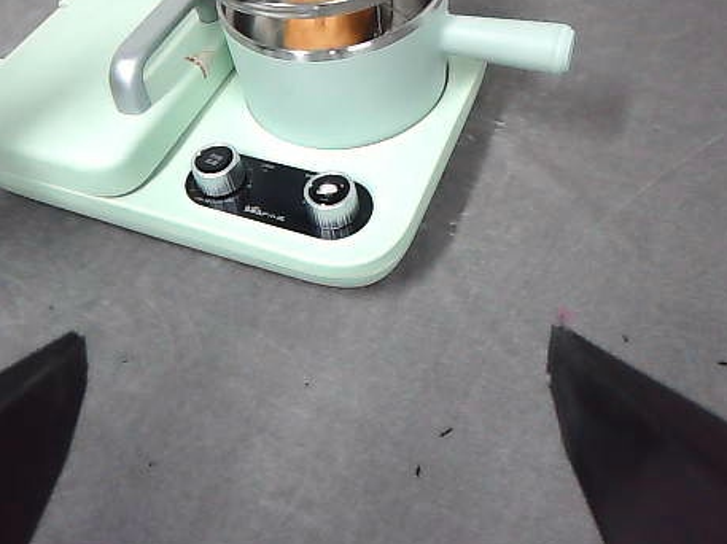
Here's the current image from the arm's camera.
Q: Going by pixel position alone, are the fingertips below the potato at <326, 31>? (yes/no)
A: yes
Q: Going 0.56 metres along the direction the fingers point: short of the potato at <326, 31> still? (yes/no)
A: no
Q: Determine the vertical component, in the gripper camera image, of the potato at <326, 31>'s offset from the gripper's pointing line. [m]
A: up by 0.001 metres
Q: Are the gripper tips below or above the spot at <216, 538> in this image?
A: above
